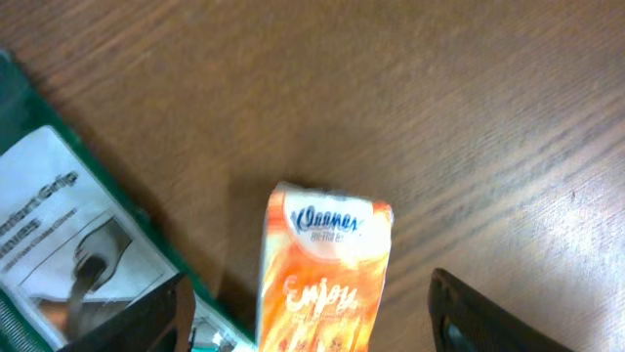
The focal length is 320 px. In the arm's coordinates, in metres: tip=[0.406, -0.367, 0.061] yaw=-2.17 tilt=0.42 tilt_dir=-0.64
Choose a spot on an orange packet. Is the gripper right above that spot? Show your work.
Orange packet: at (326, 244)
Going straight down, the gripper lands at: (309, 257)
Error right in the picture: about 0.007 m
Error up in the picture: about 0.005 m
Picture right, in the arm's axes = (cos(yaw), sin(yaw)) = (cos(-2.17), sin(-2.17)) = (-0.564, -0.826)
Picture up, in the arm's axes = (-sin(yaw), cos(yaw)) = (0.826, -0.564)
Move = error right * picture right + error up * picture up = 0.007 * (-0.564, -0.826) + 0.005 * (0.826, -0.564) = (0.000, -0.009) m
Goal = tip + move = (0.406, -0.367) + (0.000, -0.009) = (0.406, -0.376) m
Distance to move = sqrt(0.000^2 + (-0.009)^2) = 0.009 m
Lined up (within 0.02 m)? 0.009 < 0.02, so yes
